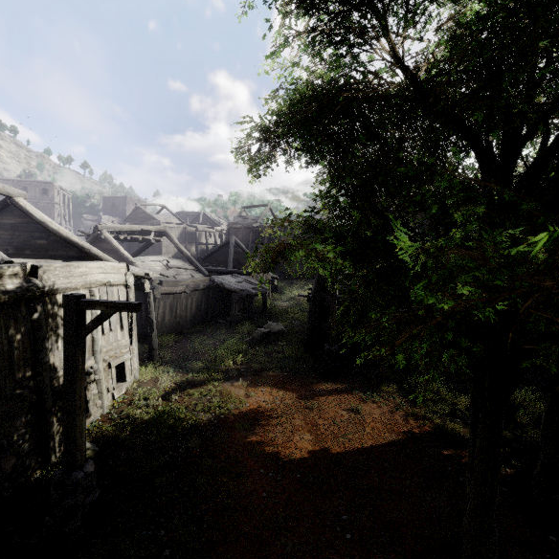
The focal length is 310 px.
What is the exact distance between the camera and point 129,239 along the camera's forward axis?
830 inches

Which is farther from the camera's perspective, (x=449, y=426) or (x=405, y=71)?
(x=449, y=426)

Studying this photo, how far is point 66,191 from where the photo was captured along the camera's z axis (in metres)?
46.3

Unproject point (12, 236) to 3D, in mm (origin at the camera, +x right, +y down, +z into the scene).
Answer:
(-10536, -1682, 11816)

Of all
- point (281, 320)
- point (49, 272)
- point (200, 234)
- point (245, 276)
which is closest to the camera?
point (49, 272)

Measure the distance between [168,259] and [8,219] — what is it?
9371 mm

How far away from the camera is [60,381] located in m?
8.30

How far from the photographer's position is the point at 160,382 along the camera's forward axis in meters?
12.6

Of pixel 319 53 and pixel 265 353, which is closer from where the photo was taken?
pixel 319 53

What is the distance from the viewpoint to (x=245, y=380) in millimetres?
13240

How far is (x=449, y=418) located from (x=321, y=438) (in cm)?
467

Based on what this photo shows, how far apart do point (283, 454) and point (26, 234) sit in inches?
492

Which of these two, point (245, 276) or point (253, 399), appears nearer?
point (253, 399)

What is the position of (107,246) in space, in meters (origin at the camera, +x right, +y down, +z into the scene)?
(-10.64, -2.04, 18.65)

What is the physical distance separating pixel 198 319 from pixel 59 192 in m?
39.0

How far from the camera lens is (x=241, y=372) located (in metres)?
13.9

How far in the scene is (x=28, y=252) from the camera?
38.7ft

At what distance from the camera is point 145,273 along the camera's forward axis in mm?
13341

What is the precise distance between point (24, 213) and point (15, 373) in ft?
26.1

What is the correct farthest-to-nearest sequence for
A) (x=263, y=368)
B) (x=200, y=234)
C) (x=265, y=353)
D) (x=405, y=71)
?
(x=200, y=234)
(x=265, y=353)
(x=263, y=368)
(x=405, y=71)

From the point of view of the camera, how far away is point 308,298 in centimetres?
1618

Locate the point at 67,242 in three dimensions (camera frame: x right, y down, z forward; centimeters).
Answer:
(-829, -144, 1174)

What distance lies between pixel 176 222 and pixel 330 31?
46.7 metres
